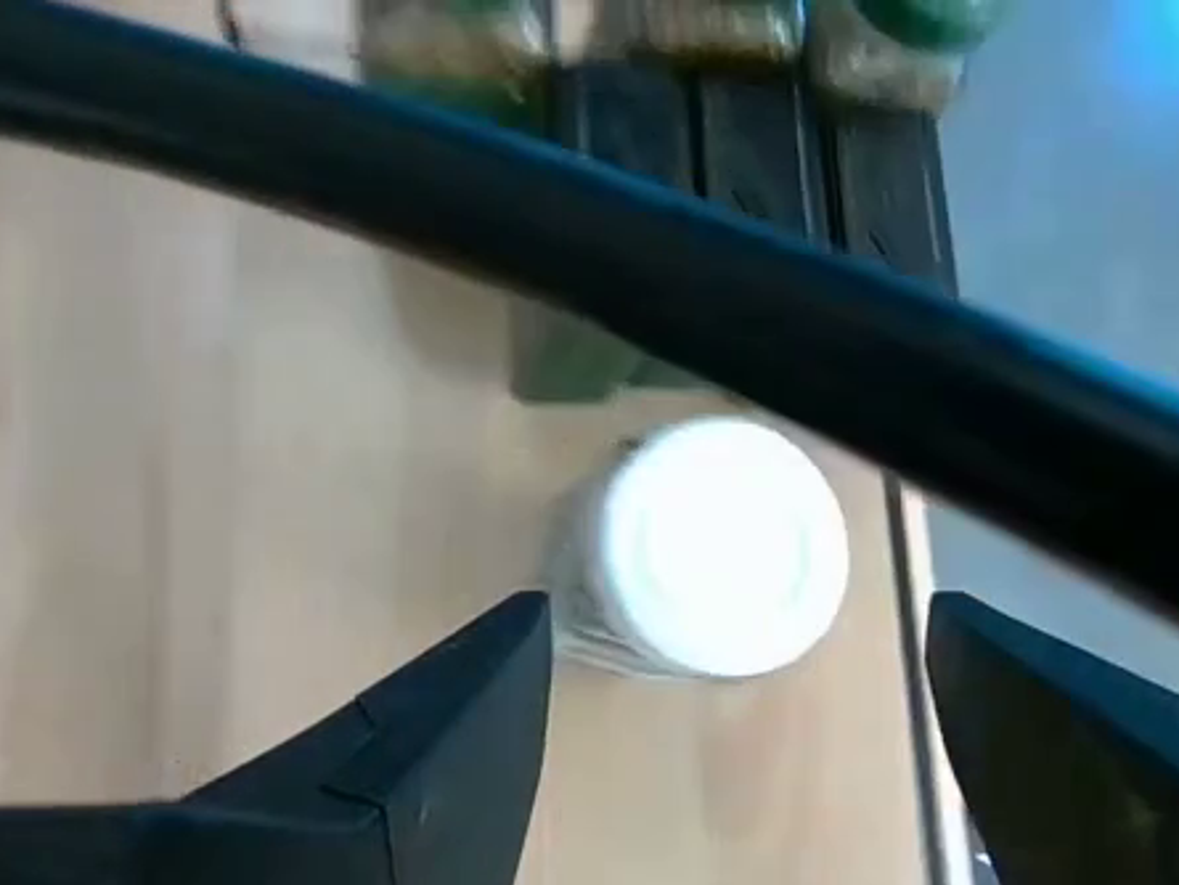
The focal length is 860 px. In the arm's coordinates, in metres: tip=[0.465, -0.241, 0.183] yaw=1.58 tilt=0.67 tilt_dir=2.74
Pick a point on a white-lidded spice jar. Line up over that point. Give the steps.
White-lidded spice jar: at (711, 552)
Going straight down, the gripper lands at: (669, 642)
Error right in the picture ≈ 0.007 m
Error up in the picture ≈ 0.015 m
Picture right, in the arm's axes = (cos(yaw), sin(yaw)) = (cos(1.58), sin(1.58)) = (-0.009, 1.000)
Picture up, in the arm's axes = (-sin(yaw), cos(yaw)) = (-1.000, -0.009)
Move = error right × picture right + error up × picture up = 0.007 × (-0.009, 1.000) + 0.015 × (-1.000, -0.009) = (-0.015, 0.007) m
Goal = tip + move = (0.465, -0.241) + (-0.015, 0.007) = (0.450, -0.234) m
Distance to move = √((-0.015)² + 0.007²) = 0.017 m
Lined up already (within 0.02 m)? 0.017 < 0.02, so yes
